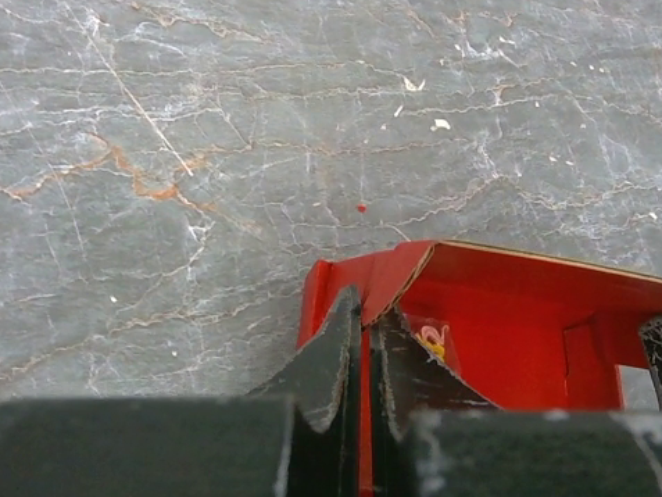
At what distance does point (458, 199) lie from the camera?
25.4 cm

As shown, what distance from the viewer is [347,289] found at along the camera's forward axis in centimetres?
15.3

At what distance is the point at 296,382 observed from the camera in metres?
0.09

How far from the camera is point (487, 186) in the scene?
26.1 cm

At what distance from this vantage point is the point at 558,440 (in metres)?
0.03

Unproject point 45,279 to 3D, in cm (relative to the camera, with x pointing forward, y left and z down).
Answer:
(19.8, 10.0, 1.1)

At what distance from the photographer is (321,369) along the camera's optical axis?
3.63 inches

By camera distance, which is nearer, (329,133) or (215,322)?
(215,322)

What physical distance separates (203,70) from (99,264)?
95 mm

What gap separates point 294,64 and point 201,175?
72 millimetres

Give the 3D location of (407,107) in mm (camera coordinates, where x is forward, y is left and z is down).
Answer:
(263, -37, -69)

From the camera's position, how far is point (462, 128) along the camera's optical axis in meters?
0.27

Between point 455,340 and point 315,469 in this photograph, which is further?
point 455,340

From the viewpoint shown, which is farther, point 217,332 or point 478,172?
point 478,172

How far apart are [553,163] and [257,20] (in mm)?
165

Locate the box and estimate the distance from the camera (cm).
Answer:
(533, 333), 23.3 cm

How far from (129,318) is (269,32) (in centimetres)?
14.4

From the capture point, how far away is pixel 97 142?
219 millimetres
